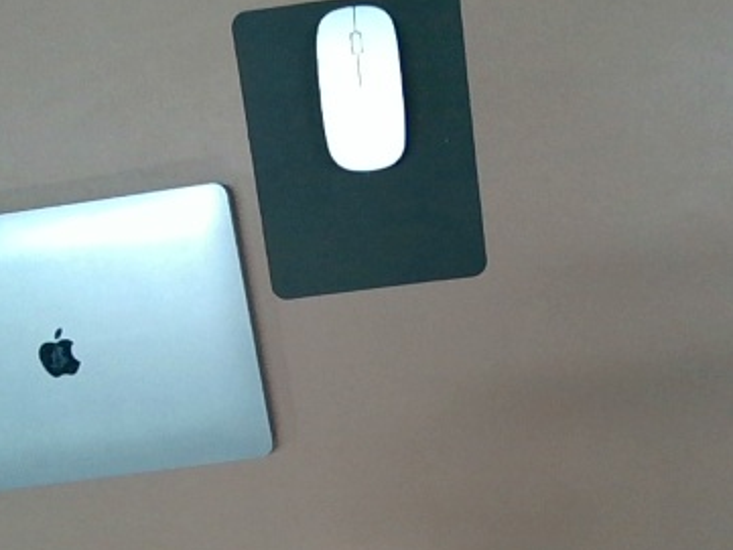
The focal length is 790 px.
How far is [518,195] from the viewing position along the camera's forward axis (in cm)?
59.2

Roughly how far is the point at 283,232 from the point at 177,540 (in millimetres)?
266

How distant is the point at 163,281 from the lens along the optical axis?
603 mm

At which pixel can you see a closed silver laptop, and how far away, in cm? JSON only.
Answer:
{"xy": [59, 341], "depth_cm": 61.2}

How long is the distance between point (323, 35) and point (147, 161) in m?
0.159

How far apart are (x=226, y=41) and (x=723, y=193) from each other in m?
0.383

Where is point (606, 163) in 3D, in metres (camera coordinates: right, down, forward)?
(0.178, -0.082, 0.587)

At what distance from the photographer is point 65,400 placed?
617 millimetres

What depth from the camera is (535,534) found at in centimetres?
61.8

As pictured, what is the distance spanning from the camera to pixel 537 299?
0.599 meters

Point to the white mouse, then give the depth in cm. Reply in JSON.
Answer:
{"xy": [358, 90], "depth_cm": 57.1}

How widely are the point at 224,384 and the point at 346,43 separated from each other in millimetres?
267

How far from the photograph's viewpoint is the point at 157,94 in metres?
0.597

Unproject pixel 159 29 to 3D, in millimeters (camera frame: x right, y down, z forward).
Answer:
(-148, -174, 592)

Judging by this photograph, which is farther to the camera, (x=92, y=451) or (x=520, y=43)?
(x=92, y=451)

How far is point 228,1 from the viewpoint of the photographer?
1.931ft

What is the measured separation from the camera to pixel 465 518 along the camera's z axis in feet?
2.031

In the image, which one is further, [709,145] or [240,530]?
[240,530]
